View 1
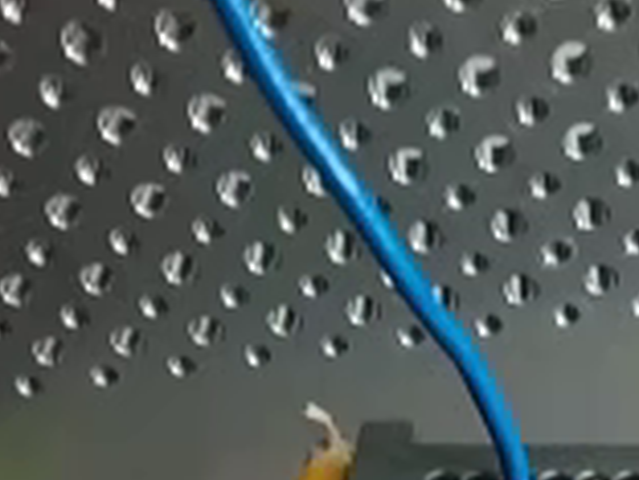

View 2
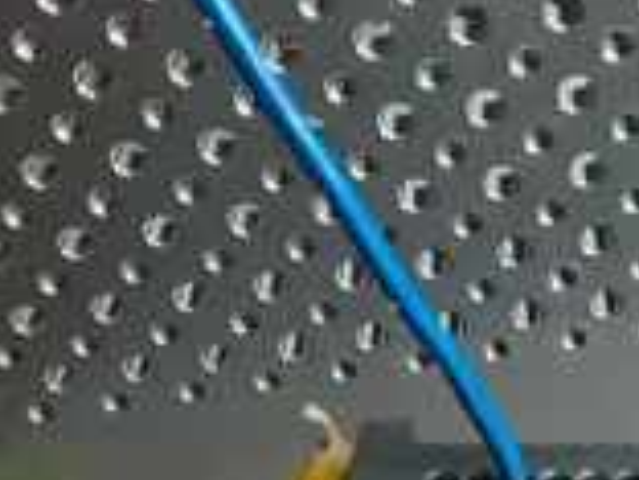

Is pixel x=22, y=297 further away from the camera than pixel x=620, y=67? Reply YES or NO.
YES

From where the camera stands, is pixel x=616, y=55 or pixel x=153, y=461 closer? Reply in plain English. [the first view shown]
Pixel x=616, y=55 is nearer.

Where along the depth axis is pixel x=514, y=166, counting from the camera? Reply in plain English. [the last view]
Maybe 10.9 in.

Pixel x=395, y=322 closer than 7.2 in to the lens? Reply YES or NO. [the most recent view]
NO

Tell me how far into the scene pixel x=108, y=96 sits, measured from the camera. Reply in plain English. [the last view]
Pixel x=108, y=96 sits about 11.0 in away.

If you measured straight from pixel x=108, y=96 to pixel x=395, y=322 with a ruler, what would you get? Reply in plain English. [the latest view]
3.4 in or so.

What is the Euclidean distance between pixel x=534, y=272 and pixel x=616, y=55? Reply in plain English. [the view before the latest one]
approx 2.4 in

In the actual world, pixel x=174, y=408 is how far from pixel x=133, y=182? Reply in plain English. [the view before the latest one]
Around 2.8 in, point to point.

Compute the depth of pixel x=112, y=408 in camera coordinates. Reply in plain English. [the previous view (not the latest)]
It's roughly 13.4 in from the lens.

